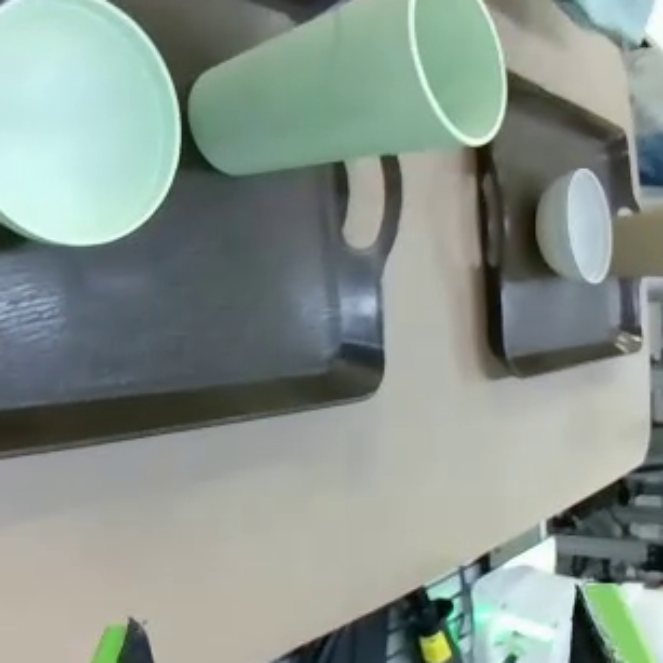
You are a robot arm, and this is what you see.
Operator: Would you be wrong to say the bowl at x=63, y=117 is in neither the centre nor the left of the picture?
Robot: yes
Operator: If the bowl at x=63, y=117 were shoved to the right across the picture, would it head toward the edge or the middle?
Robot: the middle
